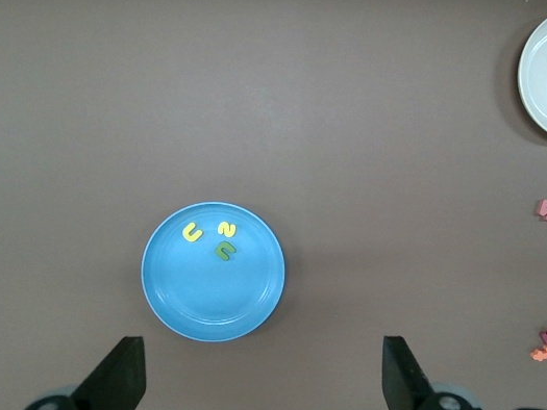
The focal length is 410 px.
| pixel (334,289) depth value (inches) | 23.7 |
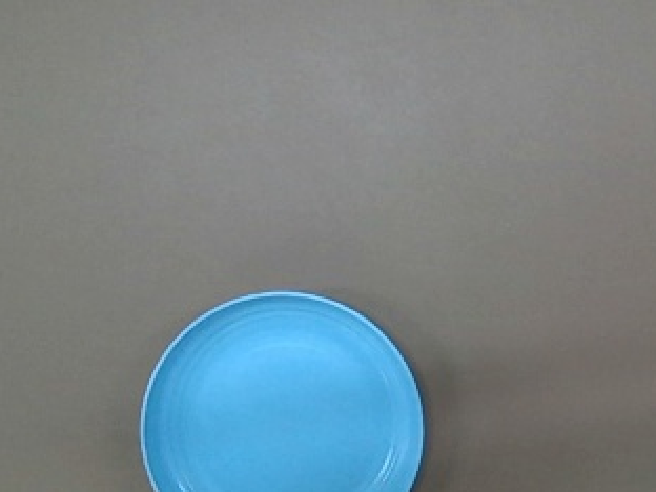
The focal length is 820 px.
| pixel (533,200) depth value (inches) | 23.0 |
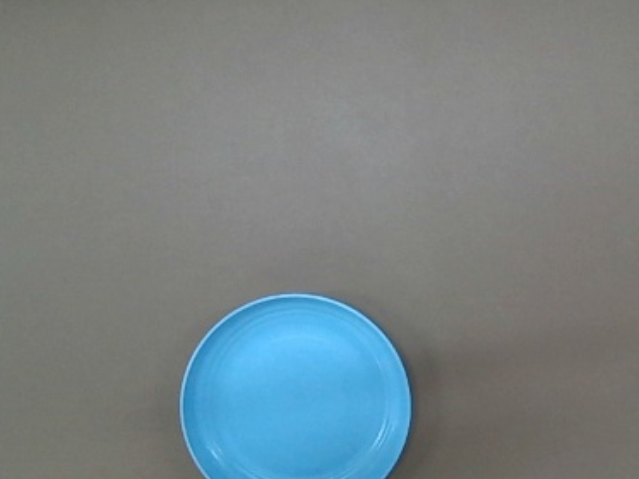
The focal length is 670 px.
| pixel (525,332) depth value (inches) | 22.9 |
